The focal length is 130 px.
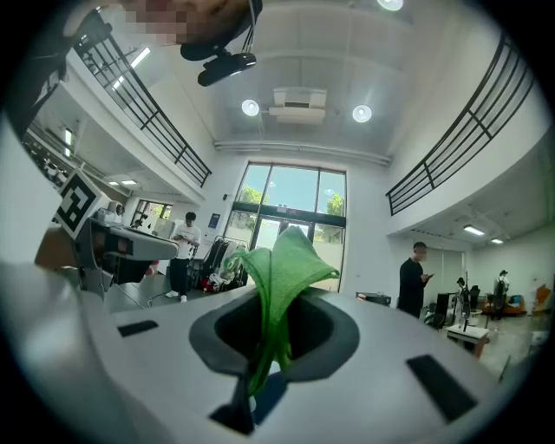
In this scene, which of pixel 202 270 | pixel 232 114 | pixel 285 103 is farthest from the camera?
pixel 232 114

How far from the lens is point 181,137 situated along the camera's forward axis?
2677 mm

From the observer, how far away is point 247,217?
3674 millimetres

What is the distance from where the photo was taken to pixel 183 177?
280.9cm

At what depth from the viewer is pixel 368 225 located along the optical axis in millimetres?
2987

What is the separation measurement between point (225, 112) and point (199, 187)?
8.768ft

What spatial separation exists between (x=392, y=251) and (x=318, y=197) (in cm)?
249.3

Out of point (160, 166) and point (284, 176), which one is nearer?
point (160, 166)

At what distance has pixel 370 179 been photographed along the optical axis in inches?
132.20

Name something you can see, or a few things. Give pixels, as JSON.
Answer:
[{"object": "cloth", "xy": [282, 261]}]

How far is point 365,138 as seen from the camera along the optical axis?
341.2 cm

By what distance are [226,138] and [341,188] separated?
14.286 ft

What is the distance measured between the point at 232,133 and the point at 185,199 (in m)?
2.938

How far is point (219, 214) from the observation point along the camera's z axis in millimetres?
3550

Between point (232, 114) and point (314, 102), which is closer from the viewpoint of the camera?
point (314, 102)

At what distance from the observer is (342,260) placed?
3055mm

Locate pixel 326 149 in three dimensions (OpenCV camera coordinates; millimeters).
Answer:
(1471, -2132, 3484)

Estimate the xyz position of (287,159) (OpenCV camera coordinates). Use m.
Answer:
(0.335, -1.956, 3.954)
